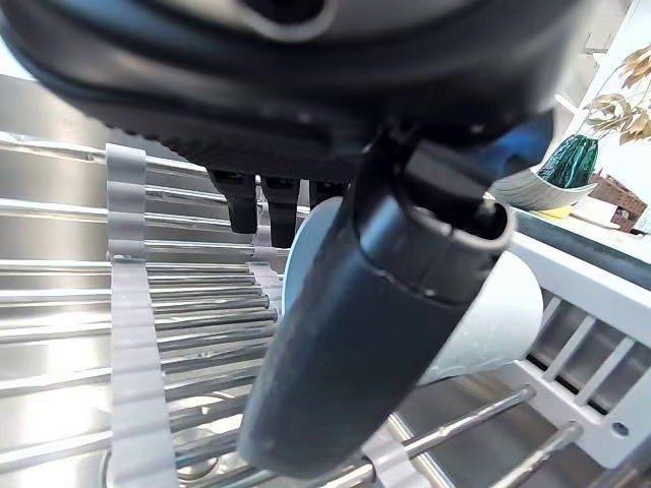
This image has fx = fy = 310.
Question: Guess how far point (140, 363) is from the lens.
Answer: Approx. 14.0 cm

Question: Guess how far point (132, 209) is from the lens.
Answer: Approx. 20.6 cm

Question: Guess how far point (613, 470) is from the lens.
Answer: Approx. 15.3 cm

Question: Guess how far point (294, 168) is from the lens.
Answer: Approx. 7.8 cm

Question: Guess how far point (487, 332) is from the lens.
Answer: Approx. 13.7 cm

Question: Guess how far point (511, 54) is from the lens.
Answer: Approx. 4.7 cm

